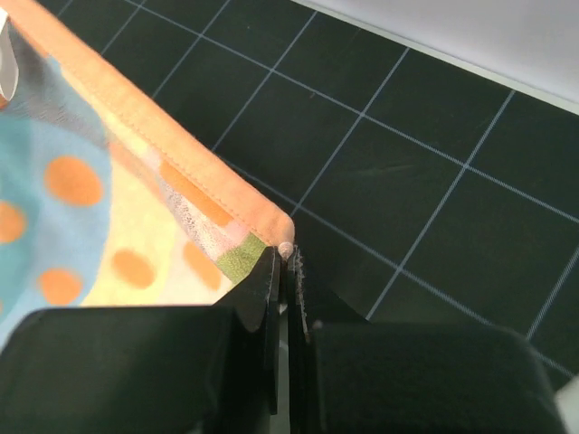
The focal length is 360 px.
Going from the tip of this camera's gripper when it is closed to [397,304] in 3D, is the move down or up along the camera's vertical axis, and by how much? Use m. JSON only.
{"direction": "down", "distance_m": 0.054}

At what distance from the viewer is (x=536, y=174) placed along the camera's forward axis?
0.293 meters

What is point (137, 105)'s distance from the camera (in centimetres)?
16.0

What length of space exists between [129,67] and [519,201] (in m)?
0.430

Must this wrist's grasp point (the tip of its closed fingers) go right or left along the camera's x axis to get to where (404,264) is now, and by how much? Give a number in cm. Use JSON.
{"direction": "right", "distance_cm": 9.8}

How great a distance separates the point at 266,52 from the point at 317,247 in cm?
22.0

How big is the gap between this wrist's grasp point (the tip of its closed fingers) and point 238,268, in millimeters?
38

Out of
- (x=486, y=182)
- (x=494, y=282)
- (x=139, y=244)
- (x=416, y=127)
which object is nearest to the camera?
(x=139, y=244)

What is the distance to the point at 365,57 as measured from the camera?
1.164ft

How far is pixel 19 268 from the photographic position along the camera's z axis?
0.874 feet

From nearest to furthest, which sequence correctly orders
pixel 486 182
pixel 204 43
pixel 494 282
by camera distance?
pixel 494 282, pixel 486 182, pixel 204 43

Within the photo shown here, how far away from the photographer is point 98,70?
0.538 ft

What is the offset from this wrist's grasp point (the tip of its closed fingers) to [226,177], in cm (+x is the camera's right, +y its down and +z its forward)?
(-2.5, -3.5, 0.5)

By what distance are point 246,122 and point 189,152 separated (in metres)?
0.217

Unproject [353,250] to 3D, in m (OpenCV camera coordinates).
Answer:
(0.054, 0.029, 0.307)

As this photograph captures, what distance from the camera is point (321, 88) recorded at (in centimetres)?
35.5

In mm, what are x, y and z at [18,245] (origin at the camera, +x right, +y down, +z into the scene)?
(-200, 21, 257)

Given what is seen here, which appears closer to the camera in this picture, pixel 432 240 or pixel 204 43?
pixel 432 240

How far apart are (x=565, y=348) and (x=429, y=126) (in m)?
0.205

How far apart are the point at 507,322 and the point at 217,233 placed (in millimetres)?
235

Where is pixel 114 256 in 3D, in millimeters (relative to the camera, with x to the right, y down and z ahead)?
(-118, 27, 235)

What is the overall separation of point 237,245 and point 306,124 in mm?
211

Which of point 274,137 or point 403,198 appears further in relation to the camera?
point 274,137

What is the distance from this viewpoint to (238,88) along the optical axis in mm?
375

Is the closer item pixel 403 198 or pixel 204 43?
pixel 403 198

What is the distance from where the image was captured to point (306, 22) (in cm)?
38.0

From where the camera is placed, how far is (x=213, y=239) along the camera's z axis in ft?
0.586
